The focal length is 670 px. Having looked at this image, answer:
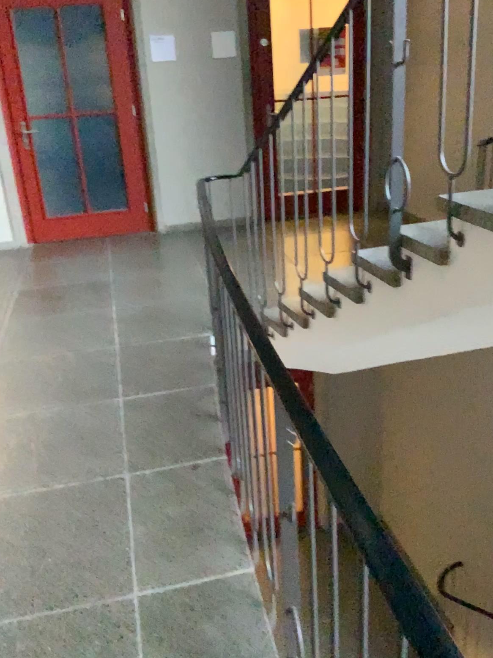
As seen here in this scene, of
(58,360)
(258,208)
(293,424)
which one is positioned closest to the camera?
(293,424)

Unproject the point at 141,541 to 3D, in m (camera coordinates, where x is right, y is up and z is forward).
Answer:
(-0.37, -0.74, 2.36)

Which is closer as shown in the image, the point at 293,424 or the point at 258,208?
the point at 293,424

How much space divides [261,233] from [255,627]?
219cm

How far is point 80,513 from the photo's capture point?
99.7 inches

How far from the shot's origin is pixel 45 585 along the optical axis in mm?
2186

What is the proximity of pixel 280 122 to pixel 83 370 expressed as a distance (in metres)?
1.69

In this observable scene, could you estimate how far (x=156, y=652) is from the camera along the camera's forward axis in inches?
75.1

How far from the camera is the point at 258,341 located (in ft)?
6.71

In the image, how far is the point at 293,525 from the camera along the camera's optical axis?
164 cm

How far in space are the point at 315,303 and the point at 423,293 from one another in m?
0.97

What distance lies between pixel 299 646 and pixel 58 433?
1.74 m

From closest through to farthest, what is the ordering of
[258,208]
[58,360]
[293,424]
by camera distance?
[293,424], [258,208], [58,360]

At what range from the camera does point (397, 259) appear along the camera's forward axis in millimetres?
2382

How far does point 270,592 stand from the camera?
1988mm

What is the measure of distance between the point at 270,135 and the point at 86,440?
1.66 m

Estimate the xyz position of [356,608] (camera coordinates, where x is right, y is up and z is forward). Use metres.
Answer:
(0.21, -0.53, 1.27)

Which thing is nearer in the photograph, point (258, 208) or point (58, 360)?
point (258, 208)

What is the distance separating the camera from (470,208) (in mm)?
1899

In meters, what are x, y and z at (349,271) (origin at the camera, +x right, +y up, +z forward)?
(0.44, 0.24, 2.84)

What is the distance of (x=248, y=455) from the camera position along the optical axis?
2205mm

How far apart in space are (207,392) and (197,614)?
1.50 m
